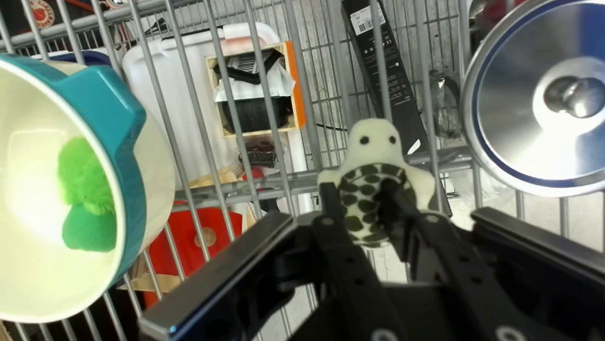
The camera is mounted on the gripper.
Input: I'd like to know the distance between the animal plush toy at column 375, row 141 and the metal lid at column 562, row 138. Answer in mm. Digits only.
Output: 98
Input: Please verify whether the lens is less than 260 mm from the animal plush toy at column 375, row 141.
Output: Yes.
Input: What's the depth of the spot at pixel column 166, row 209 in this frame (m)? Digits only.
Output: 0.191
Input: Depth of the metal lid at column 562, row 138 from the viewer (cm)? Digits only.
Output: 17.9
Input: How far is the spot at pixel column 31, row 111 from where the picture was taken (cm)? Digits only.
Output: 19.8
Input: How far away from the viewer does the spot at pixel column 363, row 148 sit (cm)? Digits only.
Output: 17.2
